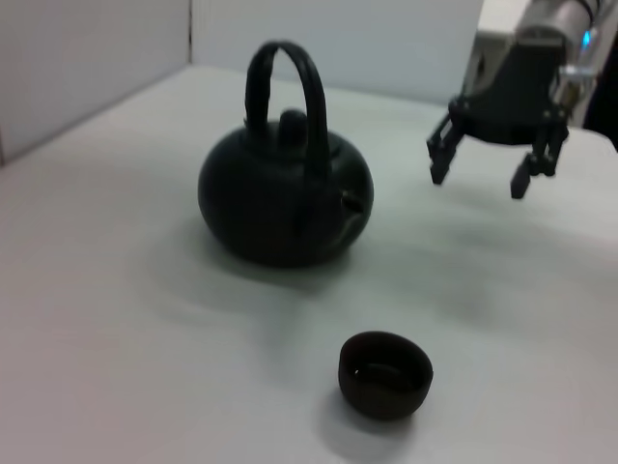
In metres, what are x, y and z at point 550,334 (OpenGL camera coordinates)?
(0.169, -0.068, -0.403)

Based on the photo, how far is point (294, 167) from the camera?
386 mm

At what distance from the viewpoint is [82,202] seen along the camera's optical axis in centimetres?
49.8

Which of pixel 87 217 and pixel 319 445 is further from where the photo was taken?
pixel 87 217

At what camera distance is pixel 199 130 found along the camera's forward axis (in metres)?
0.66

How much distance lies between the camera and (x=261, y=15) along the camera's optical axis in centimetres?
82.6

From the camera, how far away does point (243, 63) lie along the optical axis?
86.5 cm

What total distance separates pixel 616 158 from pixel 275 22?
474 mm

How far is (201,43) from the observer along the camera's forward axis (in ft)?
2.83

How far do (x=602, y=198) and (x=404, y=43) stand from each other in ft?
1.13

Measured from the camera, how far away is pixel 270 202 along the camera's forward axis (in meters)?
0.38

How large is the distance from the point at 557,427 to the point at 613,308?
0.476ft

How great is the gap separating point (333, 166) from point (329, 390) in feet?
0.49

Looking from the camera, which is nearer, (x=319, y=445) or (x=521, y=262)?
(x=319, y=445)

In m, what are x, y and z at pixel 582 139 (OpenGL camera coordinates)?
(0.354, 0.120, -0.752)

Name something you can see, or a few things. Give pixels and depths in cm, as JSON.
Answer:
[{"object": "cup", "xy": [384, 374], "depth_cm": 34.5}, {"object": "teapot", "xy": [285, 197], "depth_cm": 38.2}]

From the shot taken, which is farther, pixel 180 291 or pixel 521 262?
pixel 521 262

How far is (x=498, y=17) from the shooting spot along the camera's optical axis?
1.69m
